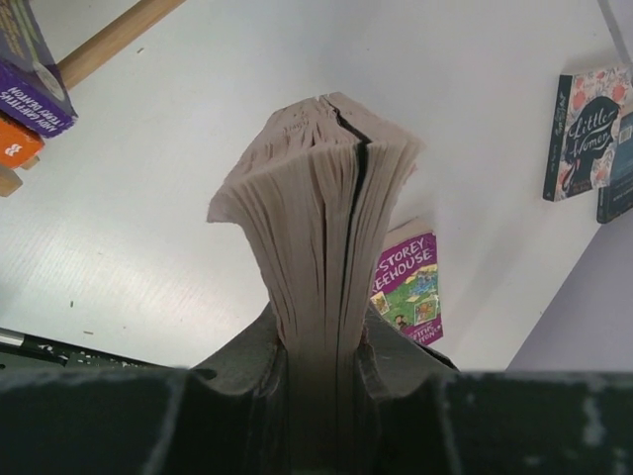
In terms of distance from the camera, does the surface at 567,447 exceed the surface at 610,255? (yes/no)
No.
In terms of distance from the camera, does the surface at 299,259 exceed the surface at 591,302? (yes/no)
No.
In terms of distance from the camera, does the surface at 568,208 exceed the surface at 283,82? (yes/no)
Yes.
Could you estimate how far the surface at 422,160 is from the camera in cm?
~54.5cm.
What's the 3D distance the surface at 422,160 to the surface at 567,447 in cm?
~54.1cm.
